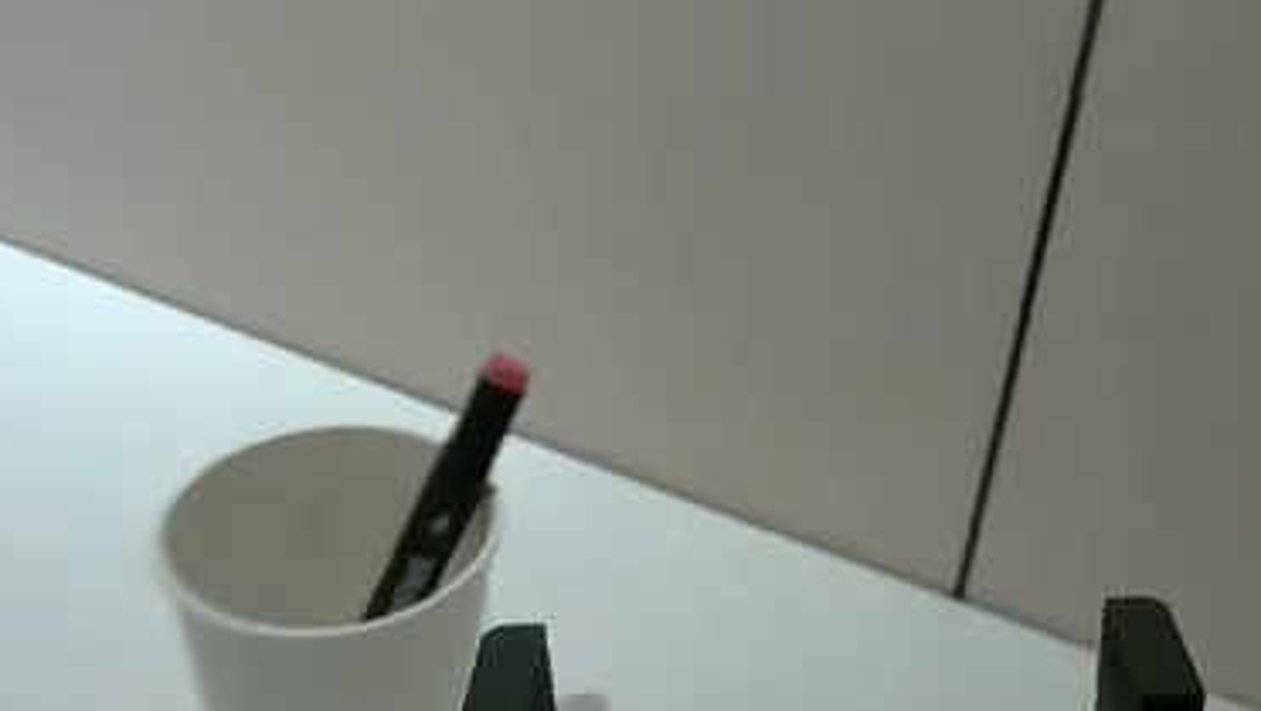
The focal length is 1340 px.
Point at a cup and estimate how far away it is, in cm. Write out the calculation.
Pixel: (307, 688)
Edges: (197, 696), (489, 605)
Size in pixels = √((489 - 197)² + (696 - 605)²) = 306 px
Actual size ≈ 7.6 cm
Depth = focal length · actual size / size in pixels = 1340 · 7.6 / 306 = 33.3 cm
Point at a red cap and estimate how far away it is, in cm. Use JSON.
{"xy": [504, 372], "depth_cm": 36.7}
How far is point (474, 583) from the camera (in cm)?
34.8
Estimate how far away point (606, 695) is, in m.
0.464
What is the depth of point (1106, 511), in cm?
48.2
